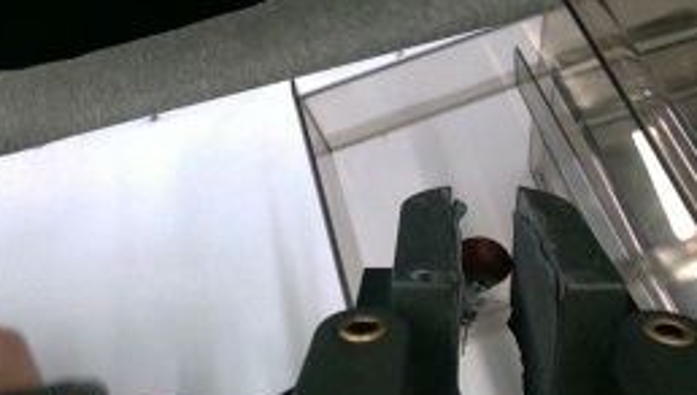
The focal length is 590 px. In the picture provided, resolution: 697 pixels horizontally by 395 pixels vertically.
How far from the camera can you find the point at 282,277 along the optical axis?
9.95 inches

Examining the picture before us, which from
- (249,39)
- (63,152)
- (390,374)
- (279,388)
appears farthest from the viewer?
(249,39)

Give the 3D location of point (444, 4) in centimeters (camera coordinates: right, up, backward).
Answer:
(18.8, 37.6, -112.5)

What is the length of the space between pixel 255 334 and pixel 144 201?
0.09 m

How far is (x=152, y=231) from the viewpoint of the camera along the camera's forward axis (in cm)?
27.6

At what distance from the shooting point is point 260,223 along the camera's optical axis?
0.27 meters

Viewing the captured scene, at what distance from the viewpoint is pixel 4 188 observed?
0.30 metres

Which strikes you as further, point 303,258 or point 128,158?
point 128,158

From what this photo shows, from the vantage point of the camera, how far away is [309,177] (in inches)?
10.78

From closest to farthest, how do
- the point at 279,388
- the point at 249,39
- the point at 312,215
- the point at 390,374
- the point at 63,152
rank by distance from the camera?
the point at 390,374 < the point at 279,388 < the point at 312,215 < the point at 63,152 < the point at 249,39

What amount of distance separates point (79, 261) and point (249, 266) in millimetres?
78

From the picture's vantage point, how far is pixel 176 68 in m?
1.19

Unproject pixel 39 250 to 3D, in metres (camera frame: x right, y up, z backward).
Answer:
(-0.138, -0.024, -0.283)

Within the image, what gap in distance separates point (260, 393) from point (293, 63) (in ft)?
3.17

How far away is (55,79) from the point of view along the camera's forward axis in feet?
4.09

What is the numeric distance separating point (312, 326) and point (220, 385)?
4.1cm

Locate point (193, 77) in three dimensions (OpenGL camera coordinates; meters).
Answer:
(-0.294, 0.232, -1.172)

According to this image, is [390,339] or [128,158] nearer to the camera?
[390,339]

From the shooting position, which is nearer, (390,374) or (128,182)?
(390,374)

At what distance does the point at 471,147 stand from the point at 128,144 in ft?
0.55

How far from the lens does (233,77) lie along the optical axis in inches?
45.29

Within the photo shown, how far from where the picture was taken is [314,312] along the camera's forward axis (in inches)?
9.53
